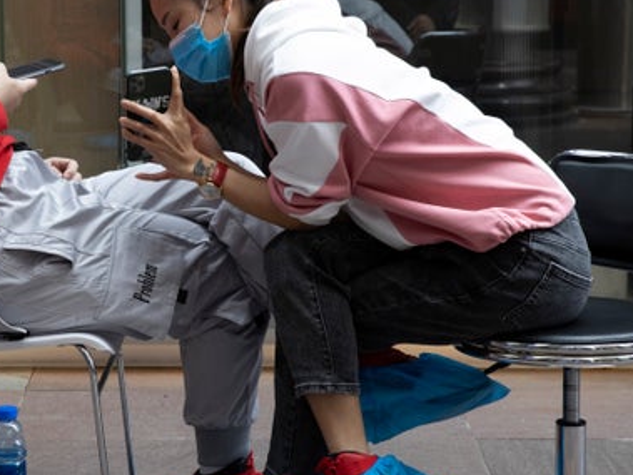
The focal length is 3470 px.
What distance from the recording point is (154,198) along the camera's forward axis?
7543 mm

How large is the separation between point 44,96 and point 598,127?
1.82 metres

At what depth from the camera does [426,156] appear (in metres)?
6.63

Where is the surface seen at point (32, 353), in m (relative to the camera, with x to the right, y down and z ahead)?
(-0.92, 0.38, 11.21)

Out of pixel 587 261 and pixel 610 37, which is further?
pixel 610 37

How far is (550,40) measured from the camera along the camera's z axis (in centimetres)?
1129

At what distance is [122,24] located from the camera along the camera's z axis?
11.1 metres

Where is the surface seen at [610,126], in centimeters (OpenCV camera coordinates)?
(96, -36, 1136)

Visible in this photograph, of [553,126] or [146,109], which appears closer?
[146,109]

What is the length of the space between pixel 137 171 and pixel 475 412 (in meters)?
2.77

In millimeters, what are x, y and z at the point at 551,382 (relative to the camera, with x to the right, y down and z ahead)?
(741, 455, 10961)

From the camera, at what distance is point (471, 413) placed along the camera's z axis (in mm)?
10092

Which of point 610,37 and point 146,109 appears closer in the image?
point 146,109

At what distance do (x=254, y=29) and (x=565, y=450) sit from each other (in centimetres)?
109

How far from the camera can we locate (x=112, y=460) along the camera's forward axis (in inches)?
359

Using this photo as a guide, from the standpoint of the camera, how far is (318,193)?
6.57m

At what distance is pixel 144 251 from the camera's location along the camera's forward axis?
23.6 ft

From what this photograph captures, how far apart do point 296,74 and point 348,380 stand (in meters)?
0.66

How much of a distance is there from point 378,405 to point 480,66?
4.28m

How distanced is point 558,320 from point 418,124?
1.61ft

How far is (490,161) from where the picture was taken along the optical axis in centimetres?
675
